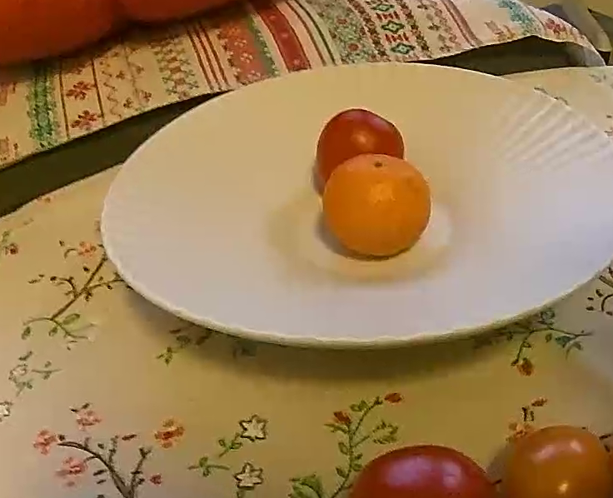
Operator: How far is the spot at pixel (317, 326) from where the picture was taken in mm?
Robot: Somewhere near 177 mm.
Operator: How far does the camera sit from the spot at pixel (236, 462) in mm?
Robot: Estimated at 183 mm.
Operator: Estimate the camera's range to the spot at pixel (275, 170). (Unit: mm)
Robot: Looks like 293 mm.
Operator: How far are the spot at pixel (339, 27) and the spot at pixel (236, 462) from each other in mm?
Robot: Around 281 mm, point to point.
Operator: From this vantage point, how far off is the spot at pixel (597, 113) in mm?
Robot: Close to 361 mm.
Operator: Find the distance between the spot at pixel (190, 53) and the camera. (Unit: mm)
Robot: Its depth is about 357 mm.
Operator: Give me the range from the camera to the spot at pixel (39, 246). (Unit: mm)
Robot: Close to 285 mm.
